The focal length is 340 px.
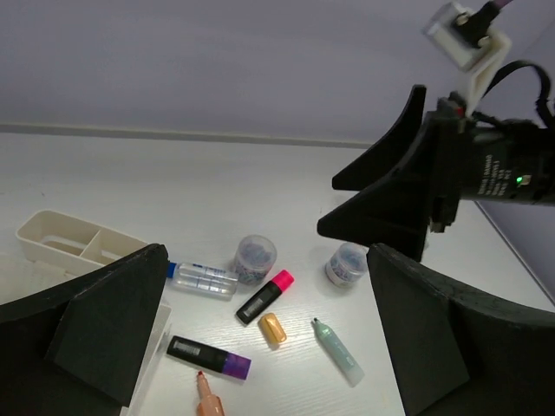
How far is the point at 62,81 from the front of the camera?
0.57m

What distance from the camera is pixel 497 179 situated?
0.23 m

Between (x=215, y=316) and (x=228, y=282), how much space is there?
0.05 meters

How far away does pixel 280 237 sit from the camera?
1.931 ft

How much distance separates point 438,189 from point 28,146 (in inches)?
24.38

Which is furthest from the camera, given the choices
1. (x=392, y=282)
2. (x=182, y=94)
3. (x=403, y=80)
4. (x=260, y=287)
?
(x=403, y=80)

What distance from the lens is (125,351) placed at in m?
0.11

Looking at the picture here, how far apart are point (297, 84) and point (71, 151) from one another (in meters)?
0.44

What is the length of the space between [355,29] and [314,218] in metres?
0.37

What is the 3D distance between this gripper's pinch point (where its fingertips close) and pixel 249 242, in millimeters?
354

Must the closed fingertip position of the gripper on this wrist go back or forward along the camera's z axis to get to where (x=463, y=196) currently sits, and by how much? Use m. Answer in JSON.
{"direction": "forward", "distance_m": 0.098}

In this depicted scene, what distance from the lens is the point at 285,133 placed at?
80.1cm

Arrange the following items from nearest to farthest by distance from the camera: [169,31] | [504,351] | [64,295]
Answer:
[504,351]
[64,295]
[169,31]

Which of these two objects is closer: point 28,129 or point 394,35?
point 28,129

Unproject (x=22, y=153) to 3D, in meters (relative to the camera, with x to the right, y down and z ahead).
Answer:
(-0.412, -0.095, 0.536)

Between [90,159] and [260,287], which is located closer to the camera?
[260,287]

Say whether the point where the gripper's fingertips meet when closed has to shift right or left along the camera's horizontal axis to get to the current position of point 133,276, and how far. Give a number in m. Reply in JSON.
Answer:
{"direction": "left", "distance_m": 0.045}

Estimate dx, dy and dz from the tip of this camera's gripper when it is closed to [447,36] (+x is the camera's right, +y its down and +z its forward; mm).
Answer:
(110, -126, 60)

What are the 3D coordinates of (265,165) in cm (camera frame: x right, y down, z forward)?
(-2.9, -9.8, 69.6)

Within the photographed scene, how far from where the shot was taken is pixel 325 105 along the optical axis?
76.9cm

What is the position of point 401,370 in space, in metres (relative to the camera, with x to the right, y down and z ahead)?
(0.041, 0.053, 0.113)

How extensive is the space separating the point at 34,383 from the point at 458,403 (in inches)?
3.74

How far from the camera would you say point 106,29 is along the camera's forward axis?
0.53 meters

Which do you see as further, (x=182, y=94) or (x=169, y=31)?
(x=182, y=94)

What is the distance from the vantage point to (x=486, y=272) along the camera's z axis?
2.279ft

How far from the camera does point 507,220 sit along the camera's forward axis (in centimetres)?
83.8

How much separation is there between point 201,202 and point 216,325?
21.7 cm
